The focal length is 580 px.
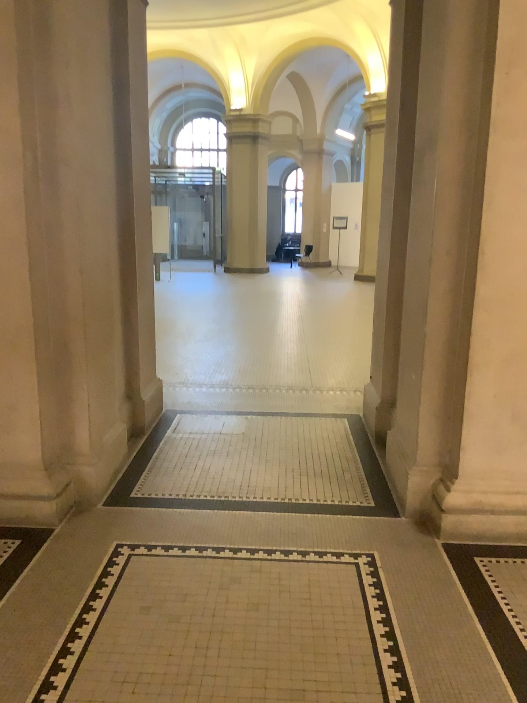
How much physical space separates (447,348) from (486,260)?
0.49 metres

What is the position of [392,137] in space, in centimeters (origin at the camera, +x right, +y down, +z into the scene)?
(85, -136, 383)

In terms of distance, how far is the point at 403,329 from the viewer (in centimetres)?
386

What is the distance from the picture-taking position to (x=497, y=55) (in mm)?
2539

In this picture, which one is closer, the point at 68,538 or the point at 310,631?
the point at 310,631

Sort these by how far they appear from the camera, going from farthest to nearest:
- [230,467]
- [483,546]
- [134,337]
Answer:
1. [134,337]
2. [230,467]
3. [483,546]

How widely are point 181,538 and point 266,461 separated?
105cm

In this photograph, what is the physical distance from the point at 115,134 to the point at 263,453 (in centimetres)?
218

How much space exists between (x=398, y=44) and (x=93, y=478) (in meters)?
3.27

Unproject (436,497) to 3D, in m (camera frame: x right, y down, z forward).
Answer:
(0.87, 0.77, 2.92)

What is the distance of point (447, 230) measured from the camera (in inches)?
110

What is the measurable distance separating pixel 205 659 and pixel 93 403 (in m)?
1.65

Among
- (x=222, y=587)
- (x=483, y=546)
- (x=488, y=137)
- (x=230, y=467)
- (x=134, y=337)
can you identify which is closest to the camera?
(x=222, y=587)

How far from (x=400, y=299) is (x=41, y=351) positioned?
7.63ft

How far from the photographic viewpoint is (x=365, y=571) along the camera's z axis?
8.47 feet

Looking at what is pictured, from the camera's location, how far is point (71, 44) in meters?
2.88

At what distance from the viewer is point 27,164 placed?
8.93 ft

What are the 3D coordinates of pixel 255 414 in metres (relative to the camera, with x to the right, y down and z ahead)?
(-0.06, 0.56, 4.59)

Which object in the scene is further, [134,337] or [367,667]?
[134,337]

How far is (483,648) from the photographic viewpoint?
2.14 meters

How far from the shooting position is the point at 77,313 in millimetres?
3105

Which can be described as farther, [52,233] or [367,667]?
[52,233]

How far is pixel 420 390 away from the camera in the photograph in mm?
3021
